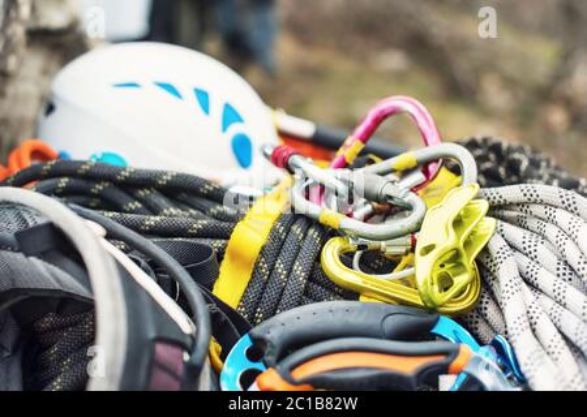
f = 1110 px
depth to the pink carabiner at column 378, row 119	96.6 cm
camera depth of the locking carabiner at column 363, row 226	83.1 cm
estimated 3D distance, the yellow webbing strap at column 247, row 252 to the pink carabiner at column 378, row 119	20.2 cm
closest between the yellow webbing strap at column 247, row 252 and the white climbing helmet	the yellow webbing strap
